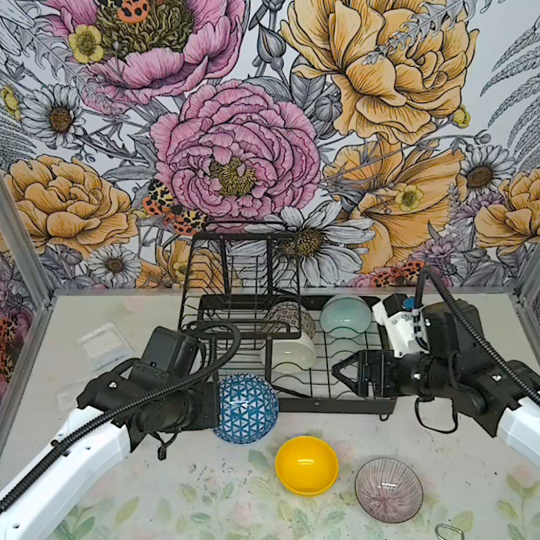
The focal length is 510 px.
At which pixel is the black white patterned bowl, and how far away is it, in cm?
(297, 320), 85.5 cm
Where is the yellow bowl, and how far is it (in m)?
(307, 466), 0.921 m
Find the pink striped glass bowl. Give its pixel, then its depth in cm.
(387, 489), 90.7 cm
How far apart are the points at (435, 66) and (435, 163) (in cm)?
18.9
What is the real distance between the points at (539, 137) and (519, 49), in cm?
18.3
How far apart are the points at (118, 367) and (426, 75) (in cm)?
73.5
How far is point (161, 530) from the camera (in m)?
0.877
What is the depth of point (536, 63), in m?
0.881
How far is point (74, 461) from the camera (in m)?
0.490
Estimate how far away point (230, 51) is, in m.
0.864
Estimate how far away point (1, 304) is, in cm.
109.8
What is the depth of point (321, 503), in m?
0.903
